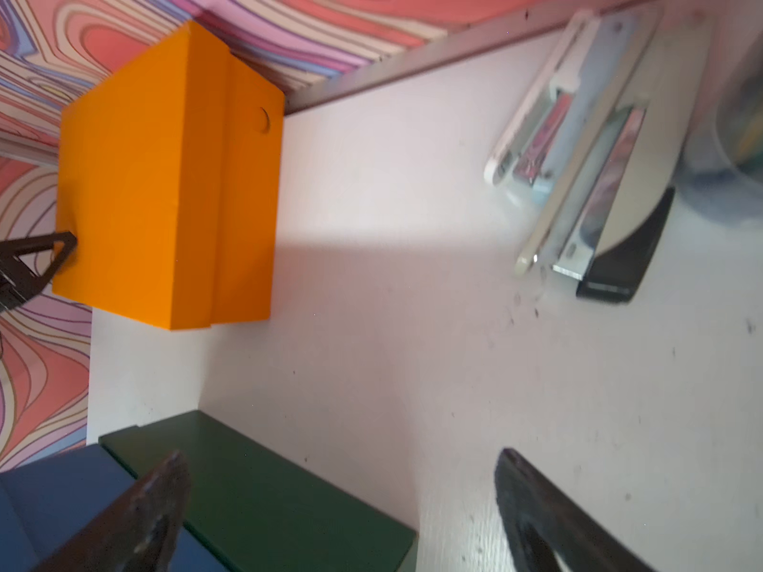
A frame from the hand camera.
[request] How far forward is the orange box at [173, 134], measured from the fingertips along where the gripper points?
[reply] 25.1cm.
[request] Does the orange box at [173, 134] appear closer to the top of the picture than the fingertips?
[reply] Yes.
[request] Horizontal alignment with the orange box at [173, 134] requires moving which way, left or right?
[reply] Left.
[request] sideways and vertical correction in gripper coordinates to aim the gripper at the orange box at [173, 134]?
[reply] Left 15.8cm; up 7.3cm.
